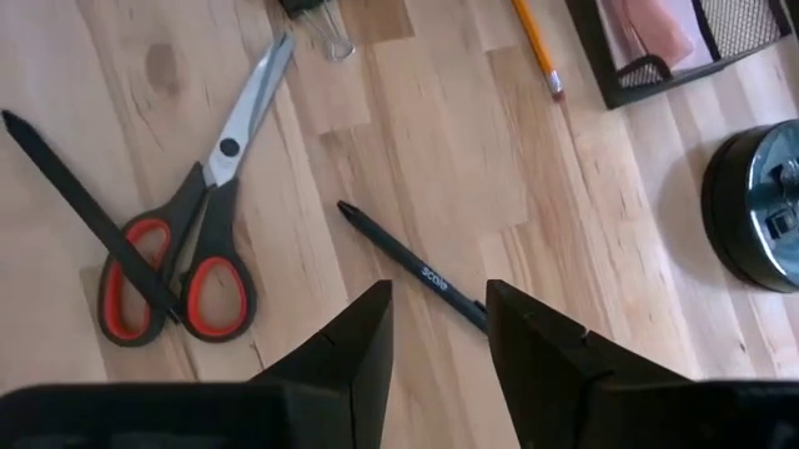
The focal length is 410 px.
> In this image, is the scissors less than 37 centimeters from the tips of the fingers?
yes
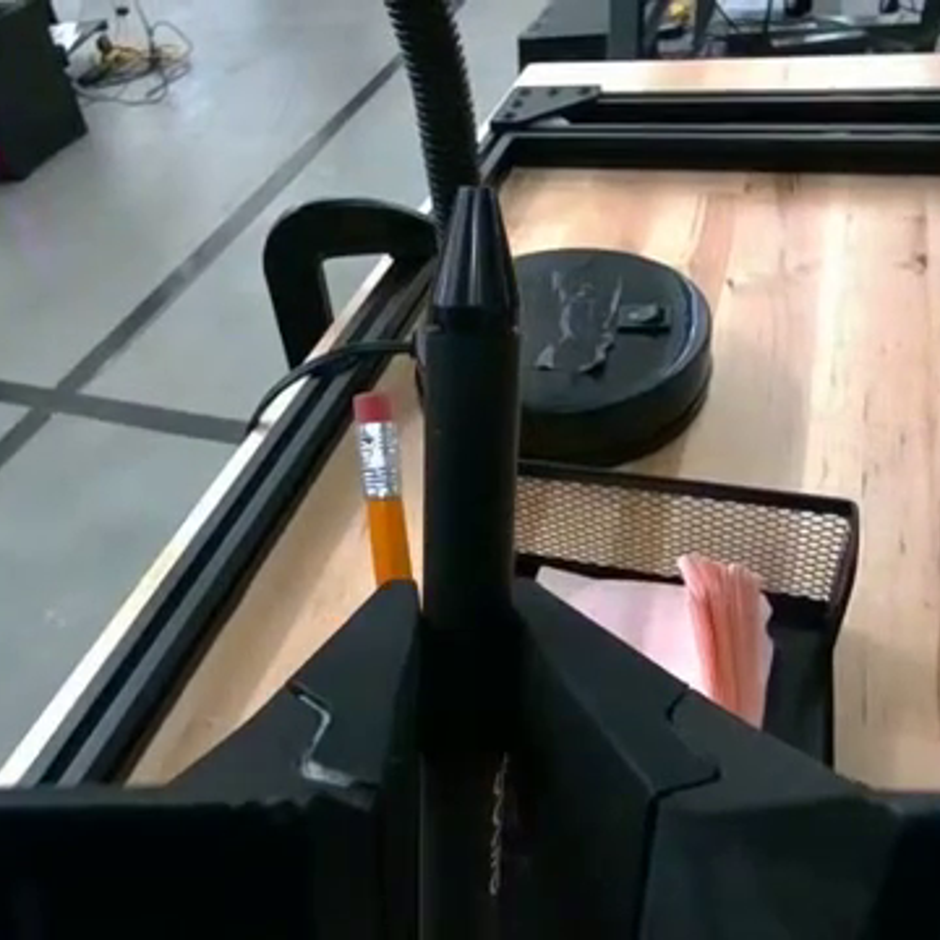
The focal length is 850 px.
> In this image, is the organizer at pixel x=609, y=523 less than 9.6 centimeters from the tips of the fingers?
no
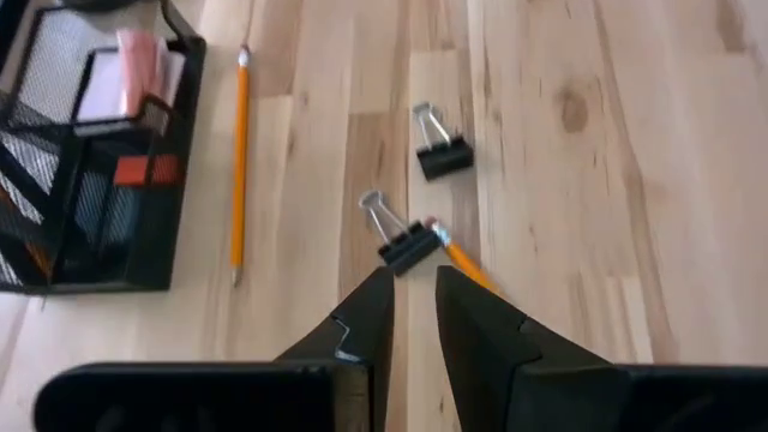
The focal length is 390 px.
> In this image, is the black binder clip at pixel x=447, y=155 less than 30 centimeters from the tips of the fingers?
yes
